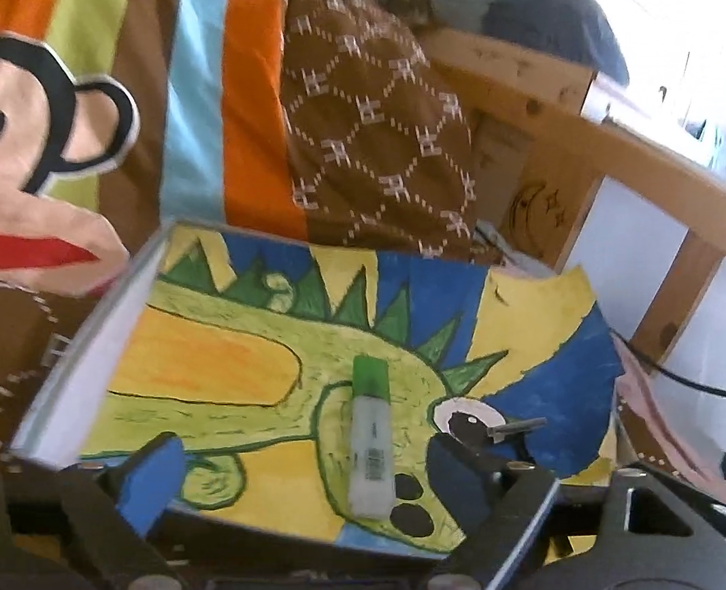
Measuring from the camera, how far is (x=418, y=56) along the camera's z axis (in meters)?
0.59

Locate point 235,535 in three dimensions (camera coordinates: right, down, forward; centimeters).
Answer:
(-5.2, 10.2, 19.4)

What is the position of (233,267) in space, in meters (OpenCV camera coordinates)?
(-0.101, -0.022, 0.390)

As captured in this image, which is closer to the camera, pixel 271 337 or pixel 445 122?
pixel 271 337

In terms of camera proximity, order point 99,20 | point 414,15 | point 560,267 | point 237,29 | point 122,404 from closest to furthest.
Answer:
point 122,404 → point 99,20 → point 237,29 → point 560,267 → point 414,15

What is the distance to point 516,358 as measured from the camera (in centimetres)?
38.4

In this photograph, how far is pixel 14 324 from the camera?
254 mm

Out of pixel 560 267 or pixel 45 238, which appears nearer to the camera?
pixel 45 238

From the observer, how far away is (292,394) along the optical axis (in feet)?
1.02

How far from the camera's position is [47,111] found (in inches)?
15.17

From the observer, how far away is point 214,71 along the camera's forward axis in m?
0.50

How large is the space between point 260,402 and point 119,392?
0.09m

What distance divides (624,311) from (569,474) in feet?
0.97

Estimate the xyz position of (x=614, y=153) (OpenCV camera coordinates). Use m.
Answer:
(0.303, -0.169, 0.537)

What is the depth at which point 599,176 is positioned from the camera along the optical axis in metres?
0.57

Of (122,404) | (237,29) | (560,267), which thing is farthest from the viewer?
(560,267)

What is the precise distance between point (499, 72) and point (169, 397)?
2.291ft

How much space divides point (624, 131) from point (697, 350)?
268mm

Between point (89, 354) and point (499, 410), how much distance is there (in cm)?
27.0

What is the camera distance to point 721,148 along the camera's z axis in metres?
1.85

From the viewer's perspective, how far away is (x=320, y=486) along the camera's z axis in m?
0.26

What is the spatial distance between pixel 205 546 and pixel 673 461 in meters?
0.36
